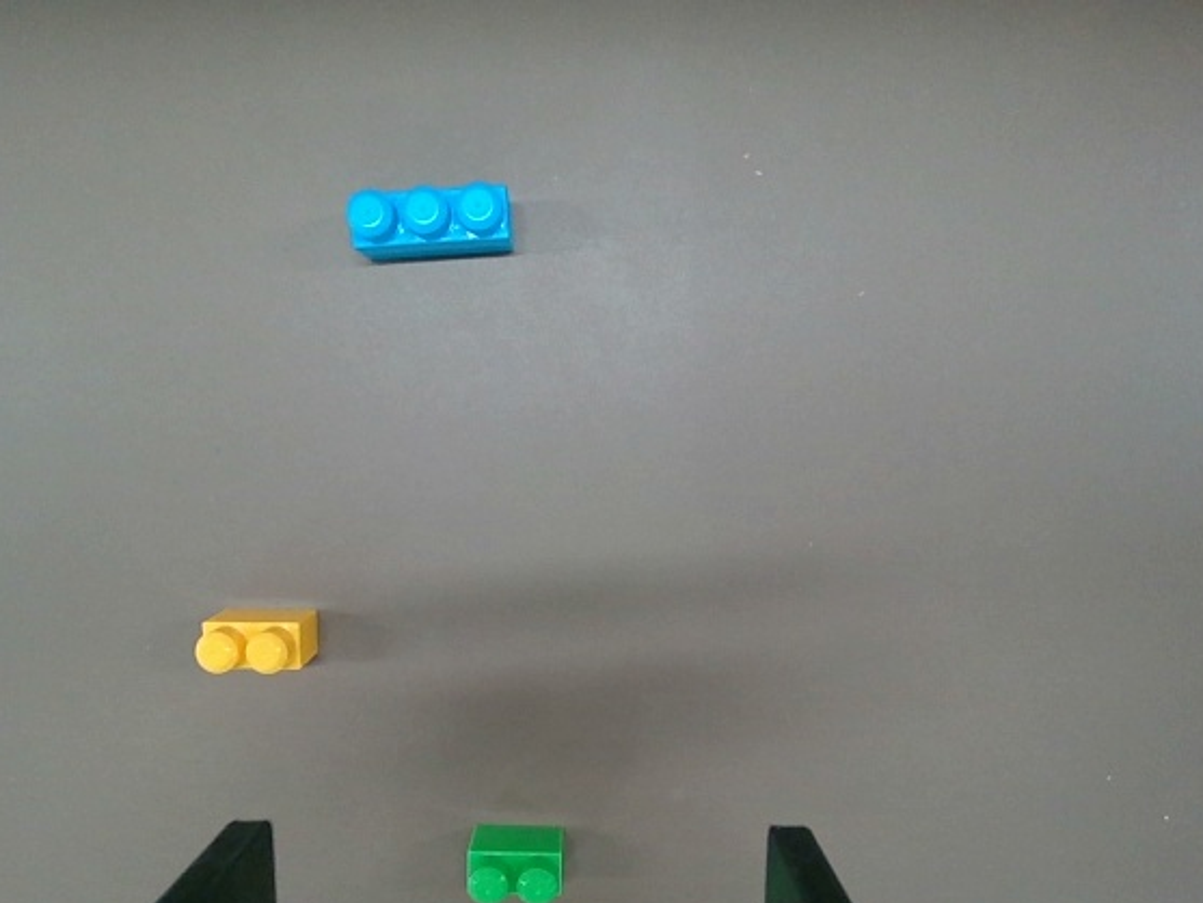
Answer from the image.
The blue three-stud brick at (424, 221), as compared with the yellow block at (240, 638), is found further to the right in the image.
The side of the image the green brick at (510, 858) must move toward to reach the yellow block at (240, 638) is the left.
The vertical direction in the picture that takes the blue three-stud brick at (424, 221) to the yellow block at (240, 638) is down.
